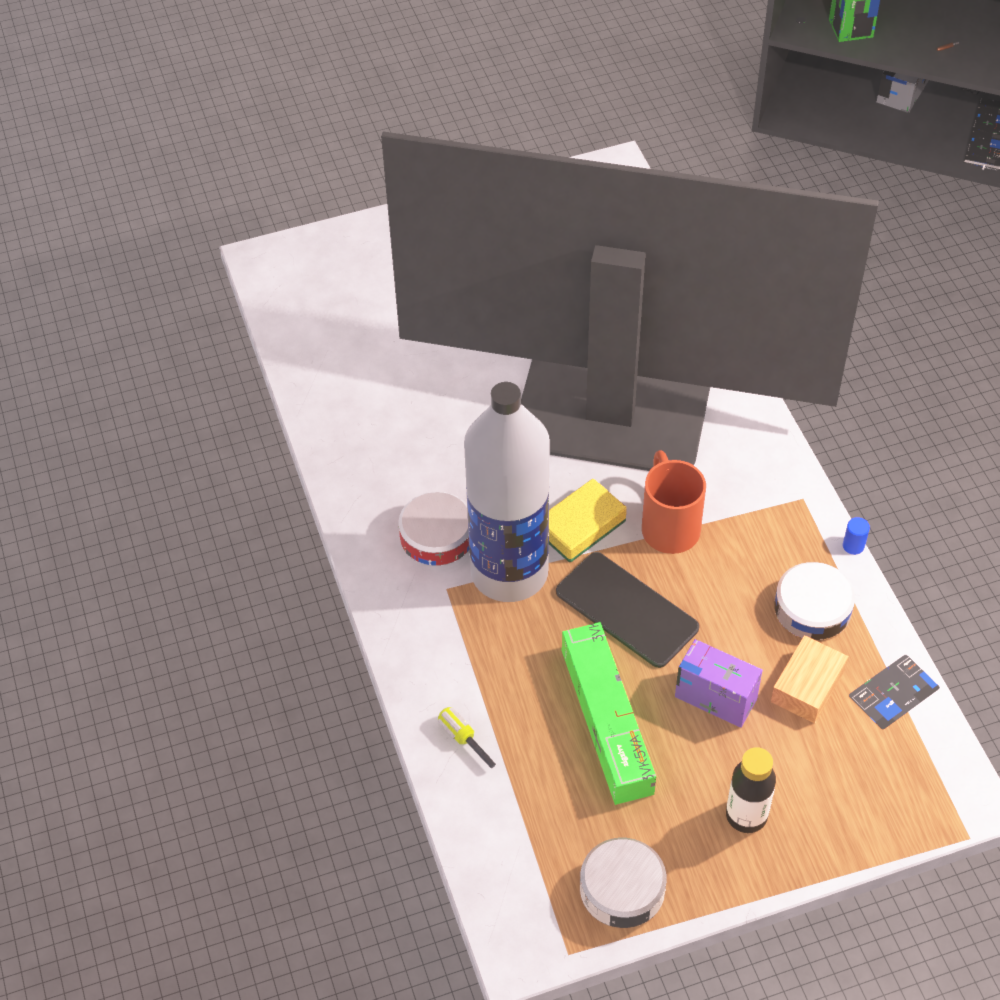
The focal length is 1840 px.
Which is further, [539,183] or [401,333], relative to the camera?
[401,333]

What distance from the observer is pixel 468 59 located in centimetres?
387.2

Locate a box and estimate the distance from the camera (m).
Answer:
(608, 714), 1.913 m

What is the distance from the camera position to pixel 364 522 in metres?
2.116

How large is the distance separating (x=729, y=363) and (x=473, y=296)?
11.88 inches

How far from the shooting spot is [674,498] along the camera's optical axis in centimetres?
210.6

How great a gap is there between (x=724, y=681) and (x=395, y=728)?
352 millimetres

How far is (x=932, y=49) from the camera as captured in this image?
3.511 metres

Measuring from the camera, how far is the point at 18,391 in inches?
131.83

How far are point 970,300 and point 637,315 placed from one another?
5.273 ft

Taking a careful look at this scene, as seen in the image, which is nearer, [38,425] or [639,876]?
[639,876]

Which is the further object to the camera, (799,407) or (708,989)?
(799,407)

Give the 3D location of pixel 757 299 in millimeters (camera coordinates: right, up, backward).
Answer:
(281, 218, -2000)

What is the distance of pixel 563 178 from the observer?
1.919 meters

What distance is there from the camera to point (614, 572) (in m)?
2.058

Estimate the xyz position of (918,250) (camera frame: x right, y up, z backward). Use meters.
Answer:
(0.803, 0.479, -3.522)

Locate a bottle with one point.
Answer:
[507, 498]

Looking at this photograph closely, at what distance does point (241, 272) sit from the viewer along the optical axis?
235.3 cm

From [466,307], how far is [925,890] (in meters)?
1.223
